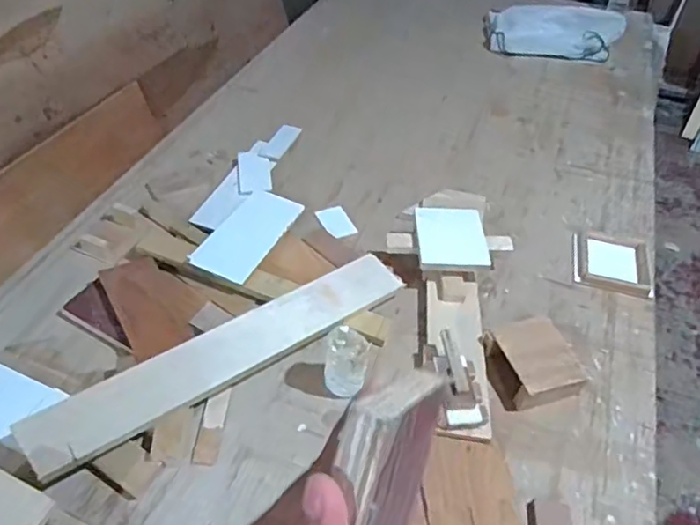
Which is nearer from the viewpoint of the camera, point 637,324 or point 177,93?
point 637,324

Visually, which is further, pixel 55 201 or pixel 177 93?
pixel 177 93

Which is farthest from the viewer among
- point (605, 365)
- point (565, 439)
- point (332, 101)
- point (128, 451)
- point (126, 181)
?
point (332, 101)

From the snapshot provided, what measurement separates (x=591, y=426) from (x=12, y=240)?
1526 mm

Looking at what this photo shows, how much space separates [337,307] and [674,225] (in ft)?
5.942

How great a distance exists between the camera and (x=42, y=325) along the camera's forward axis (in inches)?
38.81

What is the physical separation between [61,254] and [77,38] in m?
0.947

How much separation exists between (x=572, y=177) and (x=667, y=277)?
0.940m

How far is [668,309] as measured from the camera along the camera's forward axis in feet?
6.404

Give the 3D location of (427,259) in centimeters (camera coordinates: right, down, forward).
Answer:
(14.1, -0.6, 104.9)

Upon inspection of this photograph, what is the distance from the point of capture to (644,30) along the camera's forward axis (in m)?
2.016

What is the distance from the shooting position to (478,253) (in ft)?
3.479

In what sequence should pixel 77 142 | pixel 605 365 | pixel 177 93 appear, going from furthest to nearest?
pixel 177 93
pixel 77 142
pixel 605 365

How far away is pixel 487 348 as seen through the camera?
983 mm

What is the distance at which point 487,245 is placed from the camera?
1081 millimetres

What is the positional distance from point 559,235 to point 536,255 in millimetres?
80

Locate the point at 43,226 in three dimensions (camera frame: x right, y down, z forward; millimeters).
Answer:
(-903, -105, 1665)

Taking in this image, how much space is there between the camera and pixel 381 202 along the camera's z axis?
1265mm

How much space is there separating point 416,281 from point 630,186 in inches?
25.35

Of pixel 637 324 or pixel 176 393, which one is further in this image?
pixel 637 324

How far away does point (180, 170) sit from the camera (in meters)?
1.296

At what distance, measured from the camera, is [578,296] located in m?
1.113

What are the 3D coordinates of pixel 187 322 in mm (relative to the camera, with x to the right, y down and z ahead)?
(-286, 106, 999)
